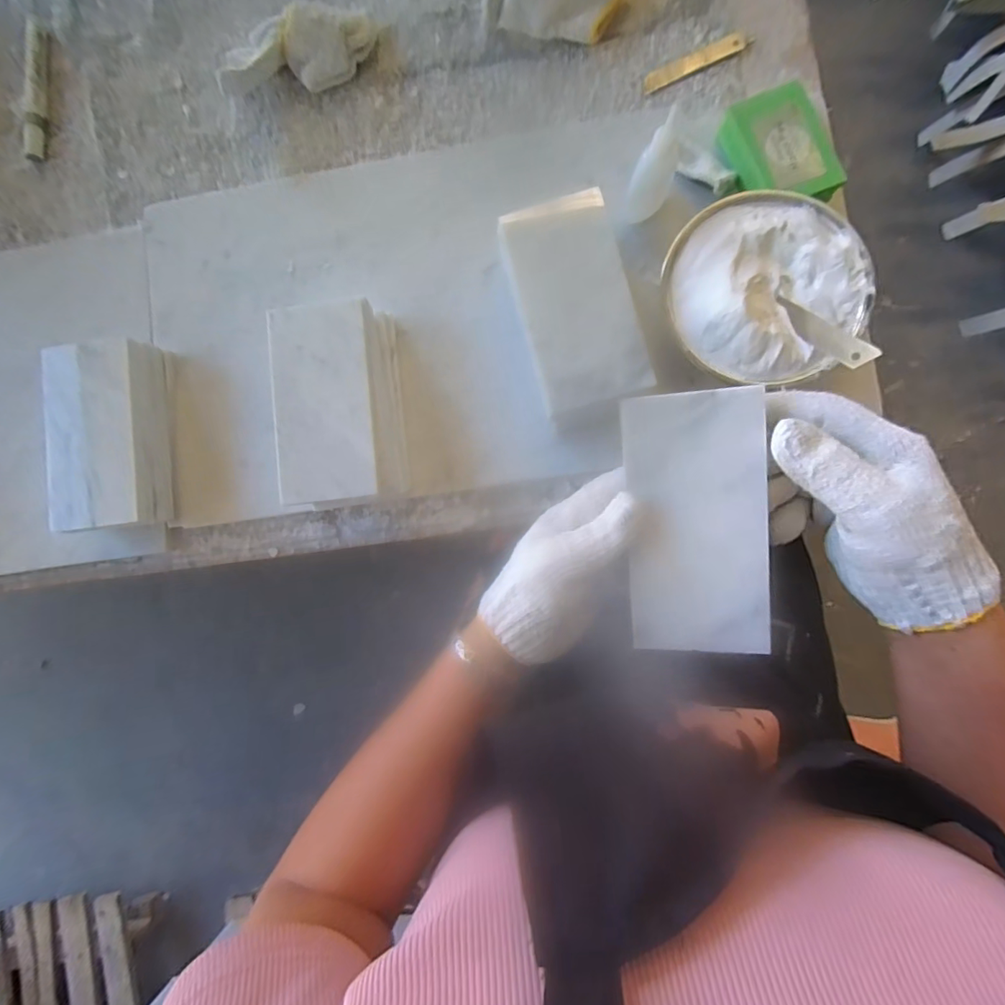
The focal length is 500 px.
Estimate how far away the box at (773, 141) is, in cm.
39.0
